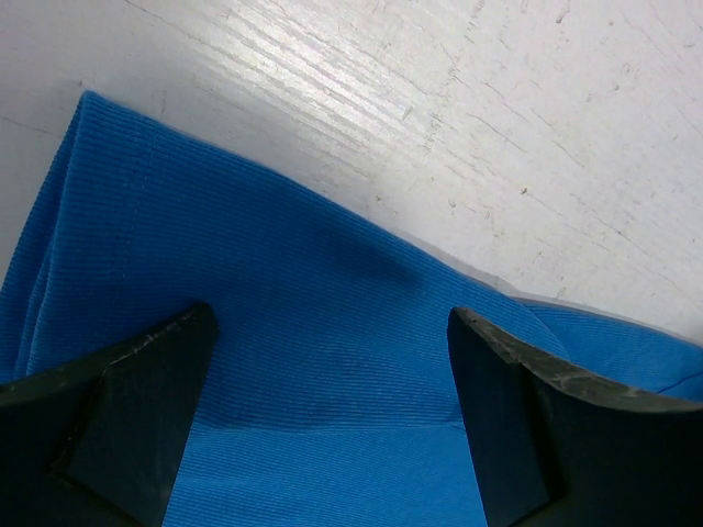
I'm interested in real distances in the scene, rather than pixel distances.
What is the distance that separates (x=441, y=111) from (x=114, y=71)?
0.102m

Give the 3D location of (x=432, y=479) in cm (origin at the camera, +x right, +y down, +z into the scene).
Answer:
(5.0, 11.9, 24.2)

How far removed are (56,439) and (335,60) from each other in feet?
0.389

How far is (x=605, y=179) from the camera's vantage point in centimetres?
19.3

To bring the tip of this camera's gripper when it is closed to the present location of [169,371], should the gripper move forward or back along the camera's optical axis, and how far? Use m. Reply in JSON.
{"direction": "back", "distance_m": 0.034}

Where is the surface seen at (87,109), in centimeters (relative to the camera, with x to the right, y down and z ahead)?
(-6.6, -4.1, 10.9)

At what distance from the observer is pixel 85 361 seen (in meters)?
0.094

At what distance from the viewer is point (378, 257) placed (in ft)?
0.521

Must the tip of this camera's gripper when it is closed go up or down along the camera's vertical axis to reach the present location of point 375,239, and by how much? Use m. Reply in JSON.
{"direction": "up", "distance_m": 0.027}

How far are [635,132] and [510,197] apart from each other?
0.066m

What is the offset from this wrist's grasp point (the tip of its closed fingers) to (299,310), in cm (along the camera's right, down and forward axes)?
(-1.1, -0.1, 0.7)

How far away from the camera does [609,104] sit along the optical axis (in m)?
0.174

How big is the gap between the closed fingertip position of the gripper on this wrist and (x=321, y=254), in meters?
0.022

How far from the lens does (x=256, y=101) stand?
0.128 meters

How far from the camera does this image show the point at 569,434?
0.223 ft

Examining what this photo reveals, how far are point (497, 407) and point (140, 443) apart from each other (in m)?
0.084

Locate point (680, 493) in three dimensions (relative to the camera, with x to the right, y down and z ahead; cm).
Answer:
(4.0, 2.7, 5.0)

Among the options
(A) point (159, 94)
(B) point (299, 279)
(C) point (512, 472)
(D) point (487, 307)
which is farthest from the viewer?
(D) point (487, 307)

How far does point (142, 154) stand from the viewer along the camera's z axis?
11.8 centimetres

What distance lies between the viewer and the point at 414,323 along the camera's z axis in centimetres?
17.7

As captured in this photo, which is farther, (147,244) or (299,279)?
(299,279)

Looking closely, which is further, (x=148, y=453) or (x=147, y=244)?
(x=147, y=244)

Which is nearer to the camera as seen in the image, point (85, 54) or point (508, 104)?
point (85, 54)

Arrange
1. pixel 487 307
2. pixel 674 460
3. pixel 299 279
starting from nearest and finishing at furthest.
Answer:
pixel 674 460 < pixel 299 279 < pixel 487 307

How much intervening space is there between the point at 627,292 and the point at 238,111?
22.7cm

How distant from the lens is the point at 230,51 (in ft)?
0.393
